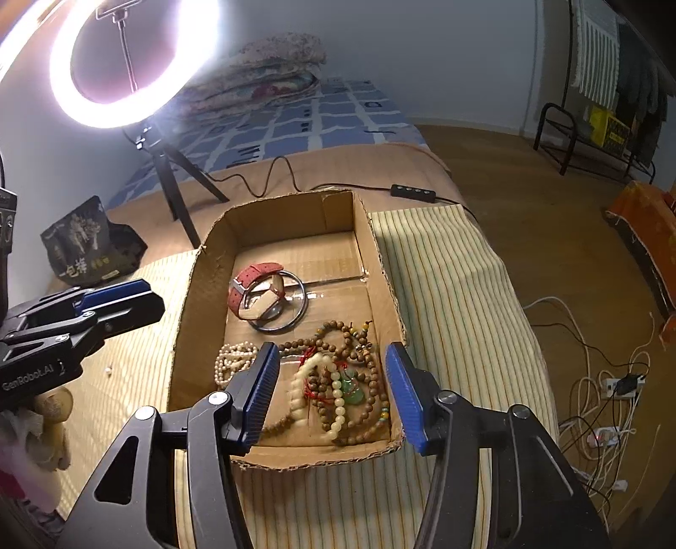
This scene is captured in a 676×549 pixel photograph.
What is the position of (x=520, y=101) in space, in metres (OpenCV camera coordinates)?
(1.280, -1.224, 1.091)

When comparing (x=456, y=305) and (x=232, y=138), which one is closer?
(x=456, y=305)

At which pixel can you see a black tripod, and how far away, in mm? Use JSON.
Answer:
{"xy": [173, 188], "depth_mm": 317}

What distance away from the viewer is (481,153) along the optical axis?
1.118 m

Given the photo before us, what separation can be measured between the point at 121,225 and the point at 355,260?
0.376m

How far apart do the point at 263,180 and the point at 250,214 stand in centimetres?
19.0

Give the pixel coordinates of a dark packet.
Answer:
(91,245)

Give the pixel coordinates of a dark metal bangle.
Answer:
(301,292)

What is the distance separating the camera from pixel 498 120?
126.2 centimetres

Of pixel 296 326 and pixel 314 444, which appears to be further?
pixel 296 326

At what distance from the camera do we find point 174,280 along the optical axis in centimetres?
31.6

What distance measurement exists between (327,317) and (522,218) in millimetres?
956

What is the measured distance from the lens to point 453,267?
0.271 metres

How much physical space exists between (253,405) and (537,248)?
38.54 inches

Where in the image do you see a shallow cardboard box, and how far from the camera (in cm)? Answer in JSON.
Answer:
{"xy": [279, 220], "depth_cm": 30.6}

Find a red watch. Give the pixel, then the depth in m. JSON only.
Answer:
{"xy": [254, 279], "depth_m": 0.220}

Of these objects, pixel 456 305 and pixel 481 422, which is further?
pixel 456 305

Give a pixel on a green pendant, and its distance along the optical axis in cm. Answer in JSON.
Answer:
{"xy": [355, 391], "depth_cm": 19.6}

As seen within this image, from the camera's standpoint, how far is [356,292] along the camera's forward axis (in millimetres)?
266

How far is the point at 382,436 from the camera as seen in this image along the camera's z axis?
0.177 metres

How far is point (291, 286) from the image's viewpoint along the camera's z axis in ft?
0.914

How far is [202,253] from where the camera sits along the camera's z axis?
25.1cm

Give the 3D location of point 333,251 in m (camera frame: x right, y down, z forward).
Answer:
(0.001, -0.034, 0.302)
